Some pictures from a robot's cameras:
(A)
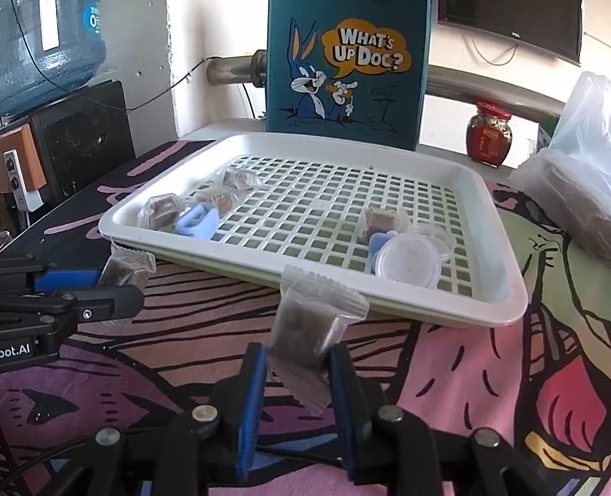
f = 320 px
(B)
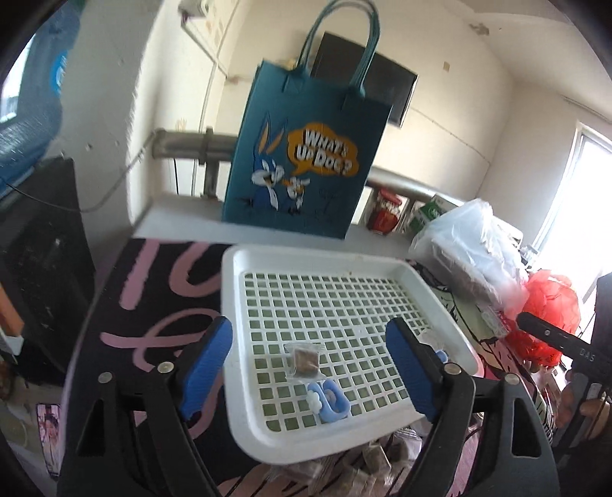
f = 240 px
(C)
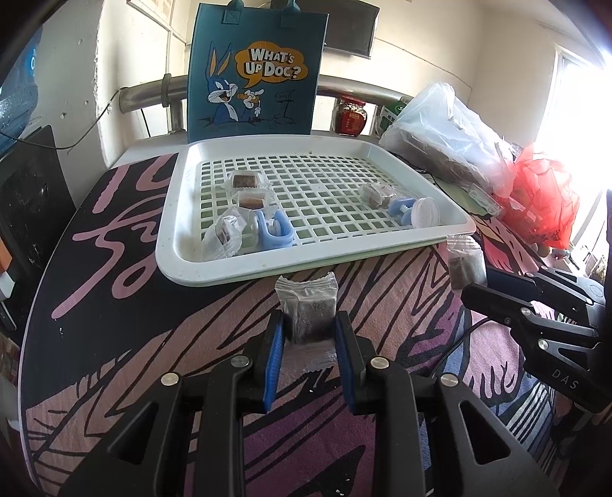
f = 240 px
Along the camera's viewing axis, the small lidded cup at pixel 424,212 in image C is 21.9 cm out.
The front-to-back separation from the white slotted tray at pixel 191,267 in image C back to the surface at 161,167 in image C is 15.7 cm.
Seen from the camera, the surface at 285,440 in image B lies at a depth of 14.6 cm.
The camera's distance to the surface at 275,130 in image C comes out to 42.9 cm.
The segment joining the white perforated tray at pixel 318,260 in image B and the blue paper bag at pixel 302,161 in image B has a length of 19.0 cm.
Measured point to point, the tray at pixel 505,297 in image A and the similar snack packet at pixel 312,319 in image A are 12.8 cm apart.
